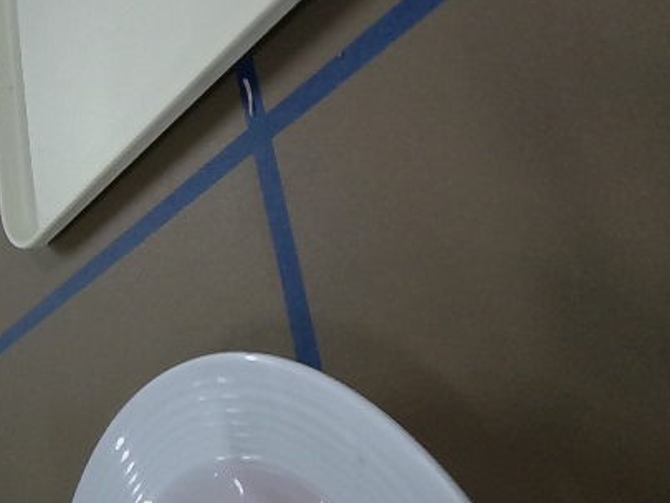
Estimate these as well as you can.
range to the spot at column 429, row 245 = 20.9 centimetres
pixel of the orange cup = not in this picture
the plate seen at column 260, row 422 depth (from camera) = 20.6 centimetres
